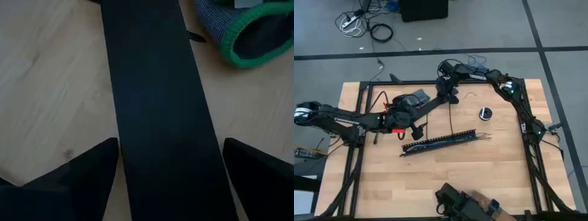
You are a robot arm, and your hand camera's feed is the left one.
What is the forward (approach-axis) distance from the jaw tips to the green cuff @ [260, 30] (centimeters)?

Around 3.2cm forward.

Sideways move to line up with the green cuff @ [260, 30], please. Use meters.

Estimate: 0.055m to the right.

